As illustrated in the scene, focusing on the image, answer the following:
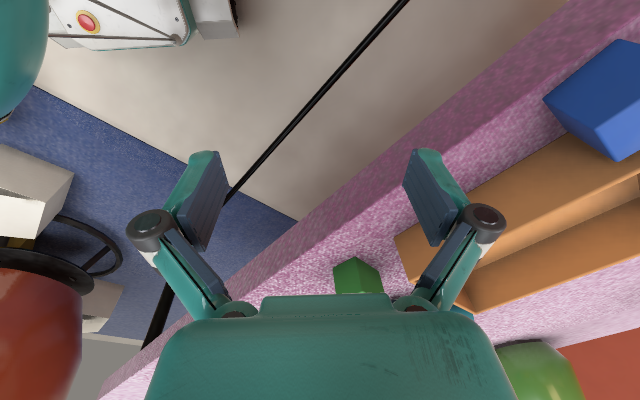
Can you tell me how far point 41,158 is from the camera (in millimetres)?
1085

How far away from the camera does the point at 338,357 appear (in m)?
0.05

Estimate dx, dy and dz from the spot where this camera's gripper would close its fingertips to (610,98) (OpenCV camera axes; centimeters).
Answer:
(18.7, -4.8, 2.6)

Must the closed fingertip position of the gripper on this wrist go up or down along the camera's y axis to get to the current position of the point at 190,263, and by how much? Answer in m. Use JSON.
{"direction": "down", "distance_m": 0.037}

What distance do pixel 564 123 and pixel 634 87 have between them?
1.98 inches

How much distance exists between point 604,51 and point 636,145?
0.07 meters

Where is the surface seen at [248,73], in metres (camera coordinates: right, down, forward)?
(-0.261, -0.462, 0.925)

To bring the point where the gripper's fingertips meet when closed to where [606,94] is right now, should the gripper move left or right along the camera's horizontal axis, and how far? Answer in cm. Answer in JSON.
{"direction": "right", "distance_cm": 18.7}

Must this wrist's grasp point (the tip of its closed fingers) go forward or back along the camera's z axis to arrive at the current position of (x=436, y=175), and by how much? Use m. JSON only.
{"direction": "back", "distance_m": 0.024}

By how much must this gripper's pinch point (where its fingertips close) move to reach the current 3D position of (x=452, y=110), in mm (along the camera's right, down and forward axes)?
(129, -69, 108)

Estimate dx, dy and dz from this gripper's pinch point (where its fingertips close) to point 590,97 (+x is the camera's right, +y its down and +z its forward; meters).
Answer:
(0.184, -0.052, 0.035)

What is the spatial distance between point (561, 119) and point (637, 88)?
4.8 centimetres

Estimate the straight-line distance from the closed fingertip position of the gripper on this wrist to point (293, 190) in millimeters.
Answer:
1216

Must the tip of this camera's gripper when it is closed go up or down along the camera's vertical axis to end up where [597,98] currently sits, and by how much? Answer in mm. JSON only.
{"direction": "up", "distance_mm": 50}

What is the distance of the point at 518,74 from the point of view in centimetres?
20.8

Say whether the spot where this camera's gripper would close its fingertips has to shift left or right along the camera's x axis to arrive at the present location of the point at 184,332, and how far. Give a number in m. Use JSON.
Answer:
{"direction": "left", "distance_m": 0.026}

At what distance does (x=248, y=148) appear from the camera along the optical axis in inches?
45.02

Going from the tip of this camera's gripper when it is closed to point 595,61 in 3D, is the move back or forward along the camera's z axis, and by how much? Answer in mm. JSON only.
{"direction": "forward", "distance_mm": 41}

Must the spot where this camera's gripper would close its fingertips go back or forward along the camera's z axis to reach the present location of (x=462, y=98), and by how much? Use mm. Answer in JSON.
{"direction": "forward", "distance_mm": 105}

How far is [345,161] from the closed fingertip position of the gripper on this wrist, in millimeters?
1124
